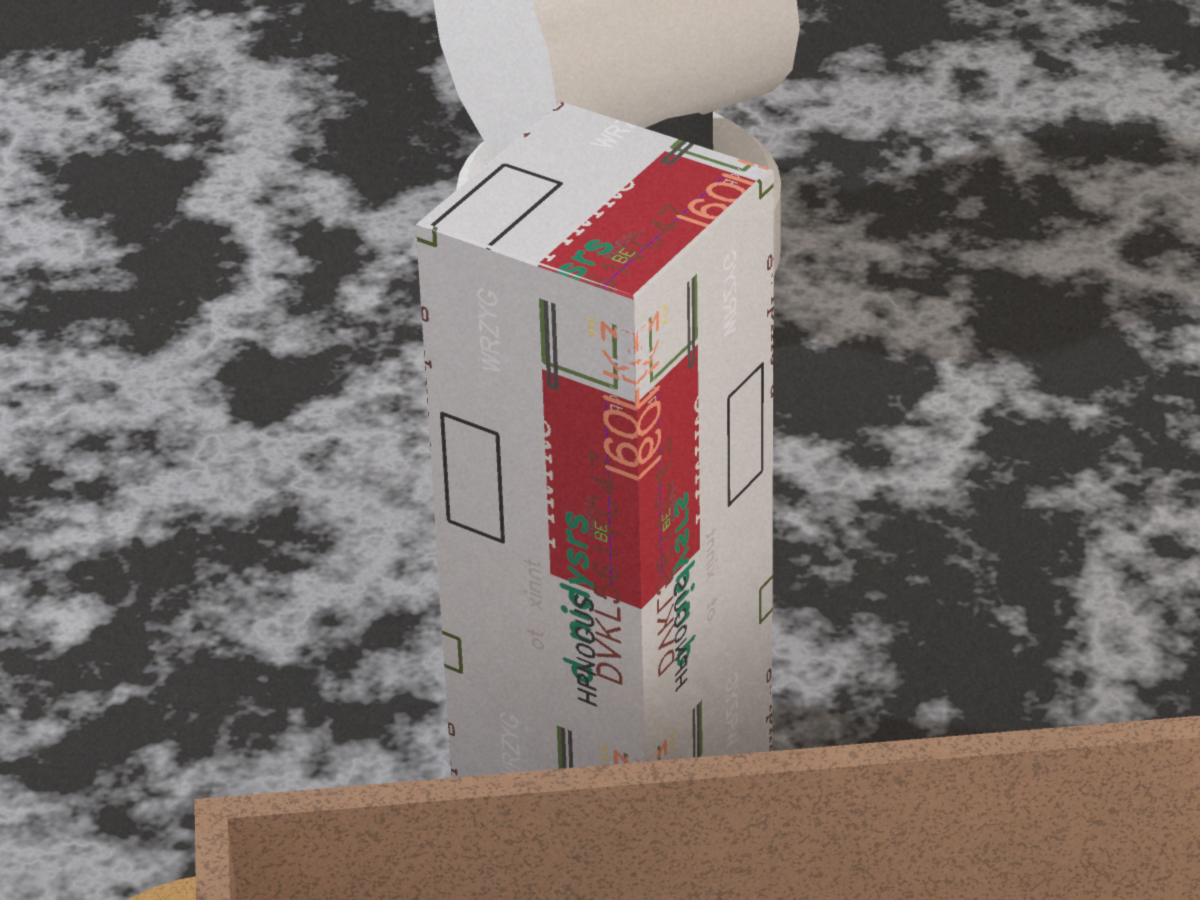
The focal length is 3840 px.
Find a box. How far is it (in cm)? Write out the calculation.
Position in the image: (602, 448)
Endpoints: (430, 444), (772, 423)
Apparent size = sqrt((772 - 430)**2 + (444 - 423)**2) = 343 px
Real size ~ 9.6 cm
Distance = focal length * real size / apparent size = 3840 * 9.6 / 343 = 107.5 cm
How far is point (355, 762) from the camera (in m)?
1.146
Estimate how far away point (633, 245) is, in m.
0.992
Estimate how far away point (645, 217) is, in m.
1.002
